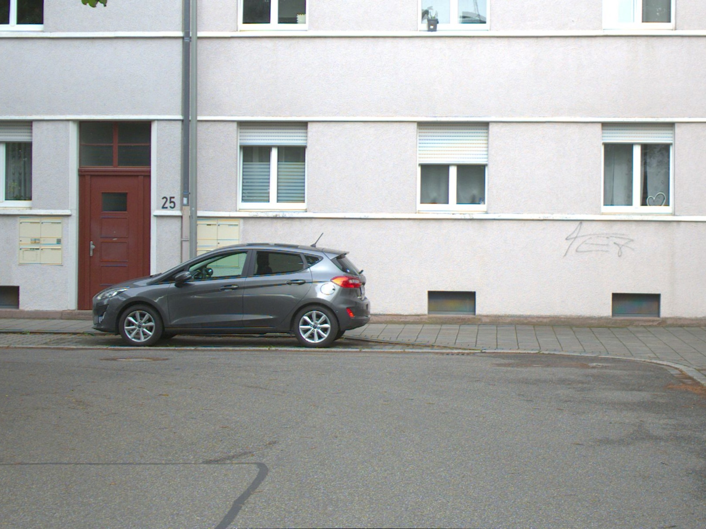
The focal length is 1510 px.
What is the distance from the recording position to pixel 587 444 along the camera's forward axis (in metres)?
11.3

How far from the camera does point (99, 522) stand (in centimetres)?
816

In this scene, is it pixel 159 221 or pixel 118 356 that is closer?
pixel 118 356

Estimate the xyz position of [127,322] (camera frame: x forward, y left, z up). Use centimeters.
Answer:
(2143, 320, -81)

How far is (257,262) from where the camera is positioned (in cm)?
2136

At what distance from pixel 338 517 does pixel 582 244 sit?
17124mm

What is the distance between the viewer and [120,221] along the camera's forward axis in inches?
1014

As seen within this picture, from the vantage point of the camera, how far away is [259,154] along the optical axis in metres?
26.0

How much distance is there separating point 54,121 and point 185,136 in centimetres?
226

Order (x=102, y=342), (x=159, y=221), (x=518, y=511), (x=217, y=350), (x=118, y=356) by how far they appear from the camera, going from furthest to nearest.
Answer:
(x=159, y=221)
(x=102, y=342)
(x=217, y=350)
(x=118, y=356)
(x=518, y=511)

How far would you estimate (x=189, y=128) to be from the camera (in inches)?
1000

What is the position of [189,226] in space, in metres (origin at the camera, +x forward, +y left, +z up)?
(25.45, 2.76, 0.63)

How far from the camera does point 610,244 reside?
81.5ft

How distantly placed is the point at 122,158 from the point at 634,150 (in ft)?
30.9

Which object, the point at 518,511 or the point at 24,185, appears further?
the point at 24,185

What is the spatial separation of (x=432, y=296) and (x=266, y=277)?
4.56m

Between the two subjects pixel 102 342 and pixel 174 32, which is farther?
pixel 174 32

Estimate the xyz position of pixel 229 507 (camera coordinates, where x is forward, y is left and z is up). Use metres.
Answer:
(8.50, 0.69, -1.36)

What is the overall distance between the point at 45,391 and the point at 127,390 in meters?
0.79

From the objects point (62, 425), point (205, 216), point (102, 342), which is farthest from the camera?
point (205, 216)

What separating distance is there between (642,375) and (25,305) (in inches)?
494

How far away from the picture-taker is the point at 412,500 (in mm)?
8863

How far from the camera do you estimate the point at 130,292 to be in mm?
21545
